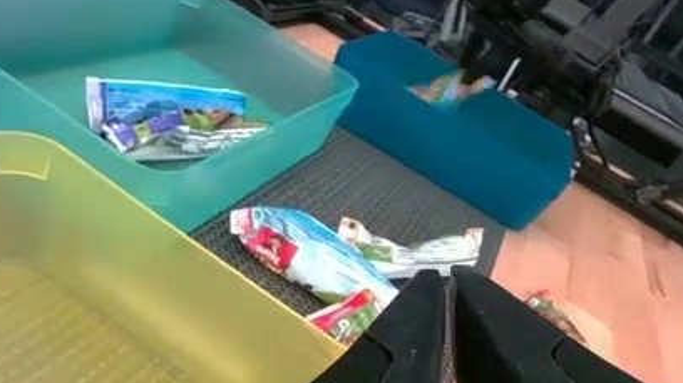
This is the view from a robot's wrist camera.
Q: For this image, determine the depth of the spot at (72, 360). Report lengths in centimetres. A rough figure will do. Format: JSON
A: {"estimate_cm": 24}
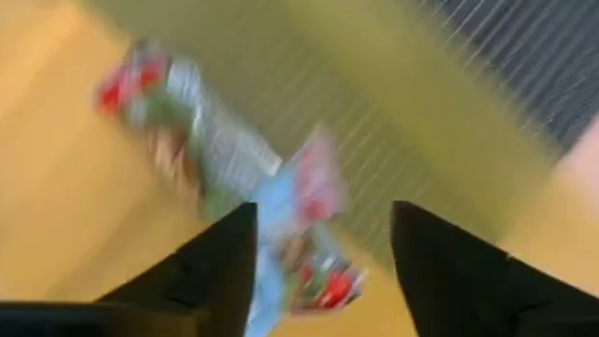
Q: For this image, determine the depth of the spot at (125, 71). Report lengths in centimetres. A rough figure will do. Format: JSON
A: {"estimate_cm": 17}
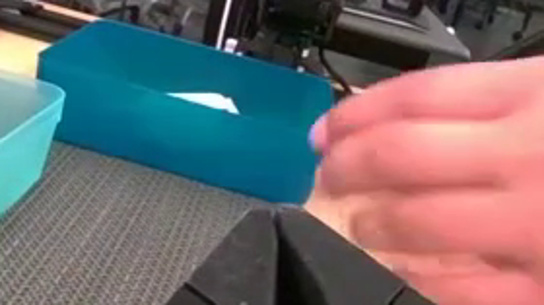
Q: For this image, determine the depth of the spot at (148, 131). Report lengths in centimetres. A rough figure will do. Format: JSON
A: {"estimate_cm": 52}
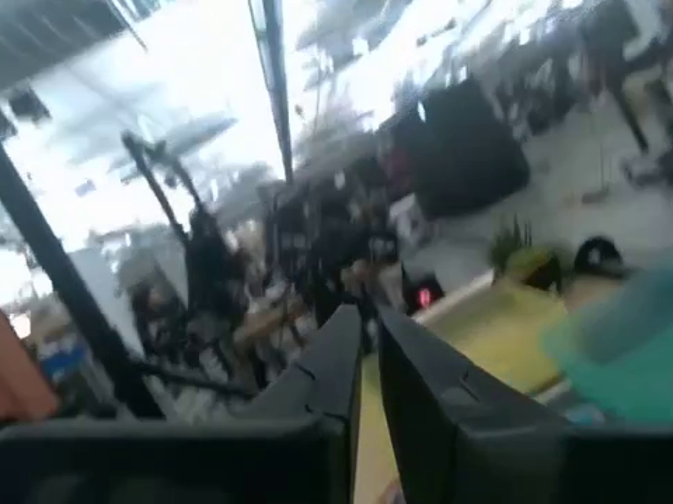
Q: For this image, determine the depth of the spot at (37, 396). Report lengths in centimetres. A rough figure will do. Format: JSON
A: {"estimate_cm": 239}
